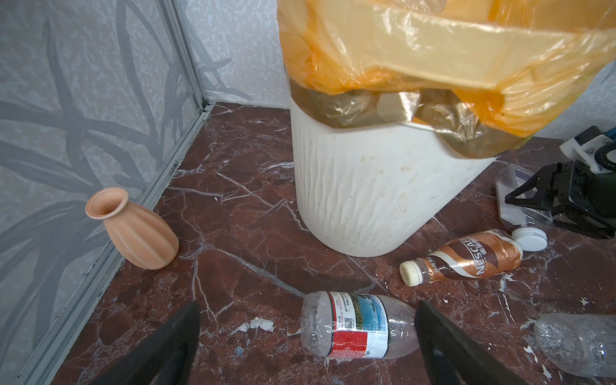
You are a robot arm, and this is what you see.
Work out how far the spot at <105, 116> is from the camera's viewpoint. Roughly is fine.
0.36 meters
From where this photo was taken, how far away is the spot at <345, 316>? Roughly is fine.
0.23 meters
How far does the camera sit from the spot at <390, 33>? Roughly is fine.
0.11 meters
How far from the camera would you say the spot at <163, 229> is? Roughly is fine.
0.29 meters
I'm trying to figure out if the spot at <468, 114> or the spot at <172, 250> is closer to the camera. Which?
the spot at <468, 114>
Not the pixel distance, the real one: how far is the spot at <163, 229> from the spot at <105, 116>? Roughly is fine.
0.23 meters
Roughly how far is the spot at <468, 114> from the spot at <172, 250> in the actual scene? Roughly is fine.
0.36 meters
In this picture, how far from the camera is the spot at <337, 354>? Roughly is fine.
0.23 meters
